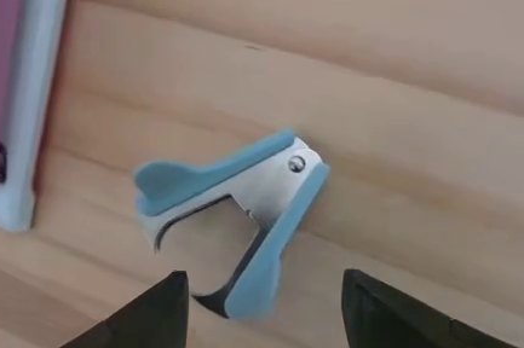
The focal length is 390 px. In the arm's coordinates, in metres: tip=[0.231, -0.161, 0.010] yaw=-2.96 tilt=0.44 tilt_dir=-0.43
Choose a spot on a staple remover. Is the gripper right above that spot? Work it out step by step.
Staple remover: pixel (265, 185)
Going straight down, the gripper lands at: (268, 286)
Error right in the picture ≈ -0.003 m
Error up in the picture ≈ 0.028 m
Picture right, in the arm's axes = (cos(yaw), sin(yaw)) = (cos(-2.96), sin(-2.96)) = (-0.984, -0.181)
Picture up, in the arm's axes = (-sin(yaw), cos(yaw)) = (0.181, -0.984)
Move = error right × picture right + error up × picture up = -0.003 × (-0.984, -0.181) + 0.028 × (0.181, -0.984) = (0.008, -0.027) m
New position = tip + move = (0.231, -0.161) + (0.008, -0.027) = (0.239, -0.188) m
Distance to move = √(0.008² + (-0.027)²) = 0.028 m
Lined up (within 0.02 m)? 0.028 ≥ 0.02, so no
